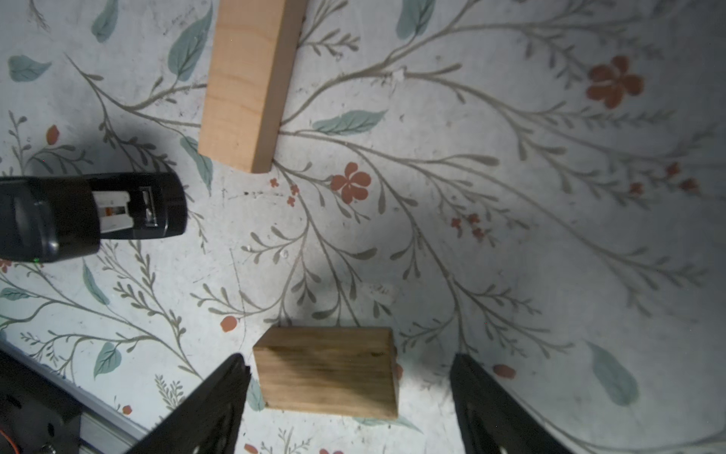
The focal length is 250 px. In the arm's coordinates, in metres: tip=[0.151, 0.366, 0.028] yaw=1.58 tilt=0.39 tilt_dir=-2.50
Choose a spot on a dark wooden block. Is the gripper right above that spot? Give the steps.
Dark wooden block: at (327, 371)
Going straight down, the gripper lands at: (356, 359)
Offset right in the picture ≈ -0.012 m
Offset up in the picture ≈ -0.007 m
Picture right, in the arm's axes = (cos(yaw), sin(yaw)) = (cos(1.58), sin(1.58)) = (-0.009, 1.000)
Picture up, in the arm's axes = (-sin(yaw), cos(yaw)) = (-1.000, -0.009)
Move = offset right × picture right + offset up × picture up = -0.012 × (-0.009, 1.000) + (-0.007) × (-1.000, -0.009) = (0.007, -0.012) m
Target = tip + move = (0.151, 0.366) + (0.007, -0.012) = (0.158, 0.354) m
Length of the move = √(0.007² + (-0.012)²) = 0.014 m
Lined up (within 0.02 m)? 0.014 < 0.02, so yes
